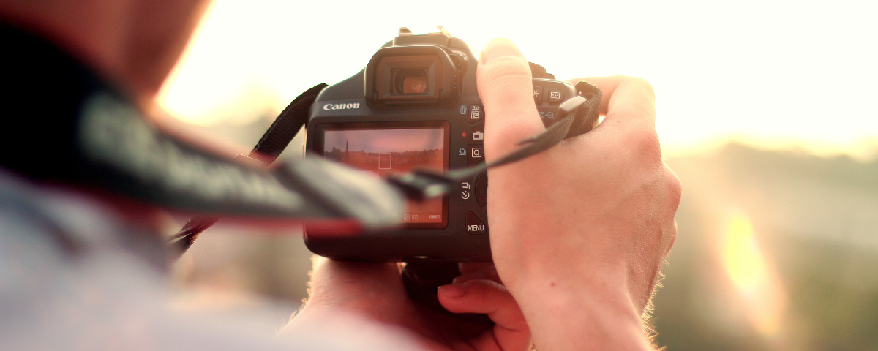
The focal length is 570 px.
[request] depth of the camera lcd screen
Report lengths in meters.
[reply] 0.246
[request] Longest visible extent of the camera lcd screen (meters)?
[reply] 0.062
